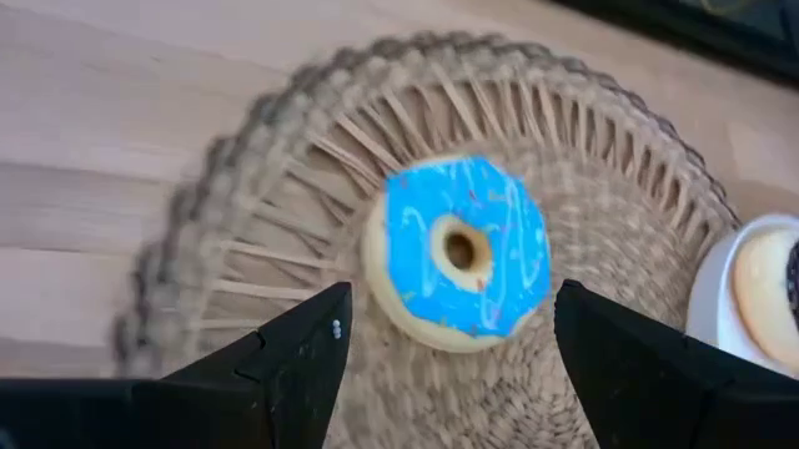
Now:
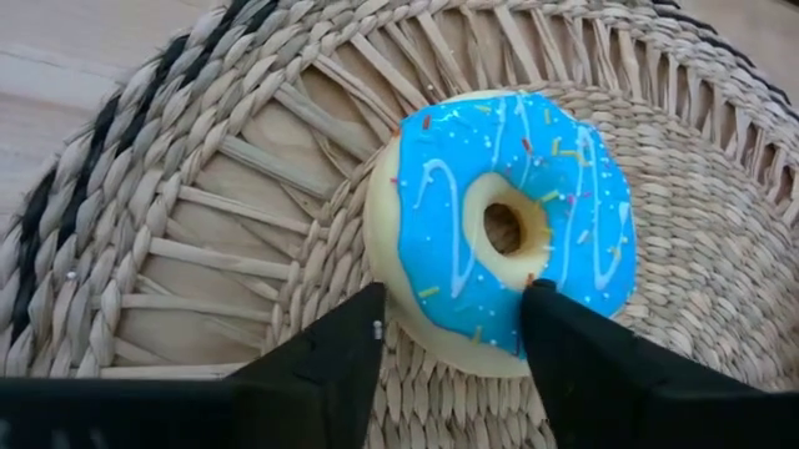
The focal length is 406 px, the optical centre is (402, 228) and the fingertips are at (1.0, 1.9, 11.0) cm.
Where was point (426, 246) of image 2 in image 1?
[406, 266]
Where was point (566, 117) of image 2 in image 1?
[497, 173]
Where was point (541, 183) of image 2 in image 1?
[483, 220]
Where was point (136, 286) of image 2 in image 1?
[210, 313]
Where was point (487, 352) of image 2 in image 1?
[451, 333]
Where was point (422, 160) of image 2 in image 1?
[401, 209]
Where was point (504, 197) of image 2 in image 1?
[460, 230]
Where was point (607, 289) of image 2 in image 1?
[531, 289]
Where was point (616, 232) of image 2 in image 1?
[535, 250]
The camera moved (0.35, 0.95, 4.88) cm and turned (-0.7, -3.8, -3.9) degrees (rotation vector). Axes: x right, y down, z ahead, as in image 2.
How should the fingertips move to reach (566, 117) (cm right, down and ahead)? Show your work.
Match in image 1: (497, 173)
Lens distortion: small
With the camera's turn undone = (497, 173) rotated by (0.7, 3.8, 3.9) degrees = (530, 175)
Parallax in y = 175 - 117 = 58 px
Pixels from centre = 175 - 228 = -53 px
Depth = (focal length * move down - pixels from centre * move ahead) / parallax = (406 * 0.95 - (-53) * 4.88) / 58 = (385.7 - (-258.64)) / 58 = 644.34 / 58 = 11.1 cm
Right of the camera = (x - centre x) * depth / focal length = (566 - 402) * 11.1 / 406 = 4.5 cm
Down from the camera = (y - centre y) * depth / focal length = (117 - 228) * 11.1 / 406 = -3.0 cm
Offset = (right, down, depth) - fingertips = (4.5, -3.0, 11.1) - (1.0, 1.9, 11.0) = (3.5, -4.9, 0.1) cm
If I closed now, would that point be between the fingertips? no
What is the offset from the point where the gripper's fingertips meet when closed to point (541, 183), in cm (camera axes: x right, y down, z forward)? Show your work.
Match in image 1: (483, 220)
Lens distortion: small
With the camera's turn undone = (483, 220) rotated by (0.7, 3.8, 3.9) degrees = (512, 221)
Parallax in y = 221 - 183 = 38 px
Pixels from centre = 221 - 228 = -7 px
Depth = (focal length * move down - pixels from centre * move ahead) / parallax = (406 * 0.95 - (-7) * 4.88) / 38 = (385.7 - (-34.16)) / 38 = 419.86 / 38 = 11.0 cm
Right of the camera = (x - centre x) * depth / focal length = (541 - 402) * 11.0 / 406 = 3.8 cm
Down from the camera = (y - centre y) * depth / focal length = (183 - 228) * 11.0 / 406 = -1.2 cm
Offset = (right, down, depth) - fingertips = (3.8, -1.2, 11.0) - (1.0, 1.9, 11.0) = (2.8, -3.1, 0.0) cm
If I closed now, would that point be between the fingertips? no
